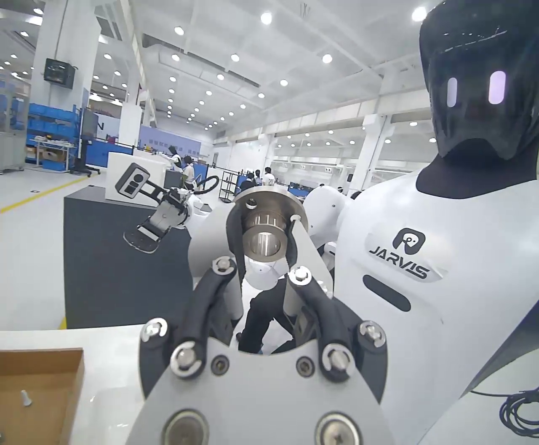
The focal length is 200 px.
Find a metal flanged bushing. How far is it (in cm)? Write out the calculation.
Position in the image: (268, 209)
Opposite edges: (266, 186), (280, 258)
Span in the image = sqrt((280 - 266)^2 + (258 - 186)^2) = 73 px
Real span: about 5.0 cm
Depth = focal length * real span / span in the image = 200 * 5.0 / 73 = 13.7 cm
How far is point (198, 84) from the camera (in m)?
6.33
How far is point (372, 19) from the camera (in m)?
2.81
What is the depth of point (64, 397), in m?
0.36
